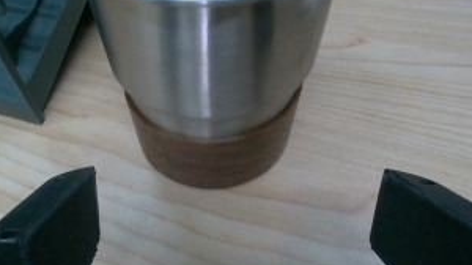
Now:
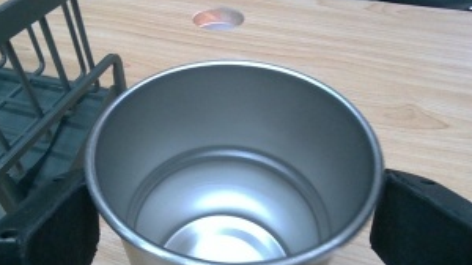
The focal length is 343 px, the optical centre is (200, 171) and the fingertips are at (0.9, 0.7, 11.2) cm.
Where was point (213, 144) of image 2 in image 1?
out of view
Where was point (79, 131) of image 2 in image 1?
out of view
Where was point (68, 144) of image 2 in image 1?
[54, 4]
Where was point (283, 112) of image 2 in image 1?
out of view
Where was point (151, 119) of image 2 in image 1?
out of view
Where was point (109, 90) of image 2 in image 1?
out of view
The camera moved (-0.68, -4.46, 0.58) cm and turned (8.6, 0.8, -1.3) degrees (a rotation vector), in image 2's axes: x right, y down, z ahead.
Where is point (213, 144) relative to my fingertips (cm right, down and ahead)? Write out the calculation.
Same point in image 1: out of view, so can't triangulate
Estimated depth ~ 12.9 cm
Right of the camera = (x - centre x) * depth / focal length = (213 - 200) * 12.9 / 343 = 0.5 cm
Down from the camera = (y - centre y) * depth / focal length = (144 - 171) * 12.9 / 343 = -1.0 cm
From the fingertips = (right, down, depth) - fingertips = (0.5, -1.0, 12.9) - (0.9, 0.7, 11.2) = (-0.4, -1.7, 1.7) cm
Would the fingertips close on that exact spot? no
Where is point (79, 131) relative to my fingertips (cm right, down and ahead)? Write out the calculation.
Same point in image 1: out of view, so can't triangulate
Estimated depth ~ 17.3 cm
Right of the camera = (x - centre x) * depth / focal length = (79 - 200) * 17.3 / 343 = -6.1 cm
Down from the camera = (y - centre y) * depth / focal length = (131 - 171) * 17.3 / 343 = -2.0 cm
From the fingertips = (right, down, depth) - fingertips = (-6.1, -2.0, 17.3) - (0.9, 0.7, 11.2) = (-7.0, -2.7, 6.1) cm
Would the fingertips close on that exact spot? no
